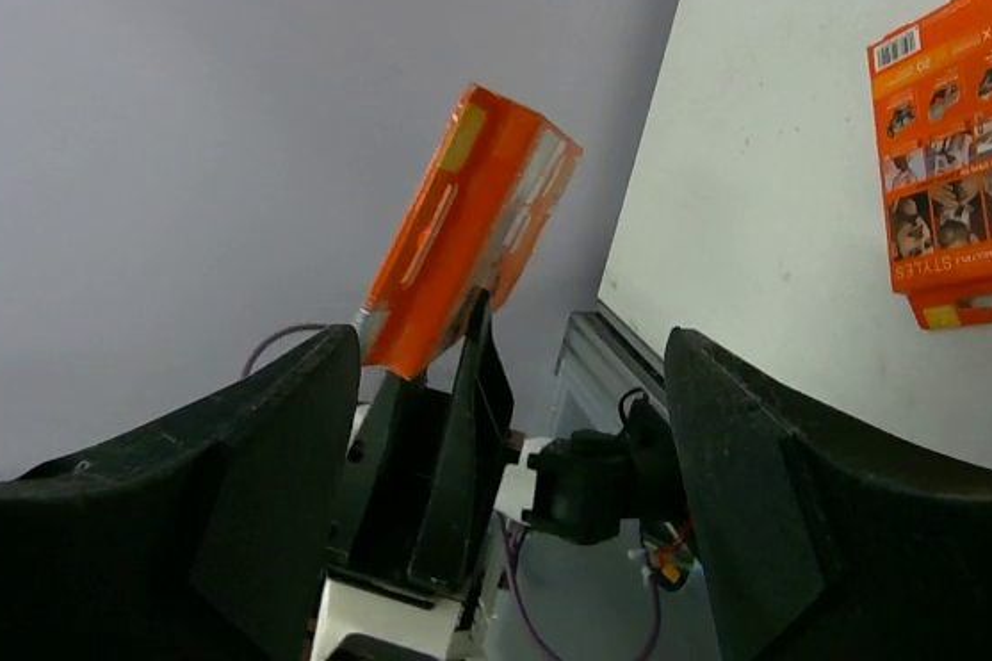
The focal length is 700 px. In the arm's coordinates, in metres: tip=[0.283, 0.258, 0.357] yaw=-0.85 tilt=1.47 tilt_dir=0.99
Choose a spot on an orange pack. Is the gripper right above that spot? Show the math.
Orange pack: at (985, 243)
Where the gripper would land: right of the picture
Error right in the picture ≈ -0.103 m
Error up in the picture ≈ 0.107 m
Picture right, in the arm's axes = (cos(yaw), sin(yaw)) = (cos(-0.85), sin(-0.85)) = (0.660, -0.751)
Picture up, in the arm's axes = (-sin(yaw), cos(yaw)) = (0.751, 0.660)
Move = error right × picture right + error up × picture up = -0.103 × (0.660, -0.751) + 0.107 × (0.751, 0.660) = (0.012, 0.148) m
Goal = tip + move = (0.283, 0.258) + (0.012, 0.148) = (0.295, 0.406) m
Distance to move = √(0.012² + 0.148²) = 0.148 m
Lined up (within 0.02 m)? 0.148 ≥ 0.02, so no
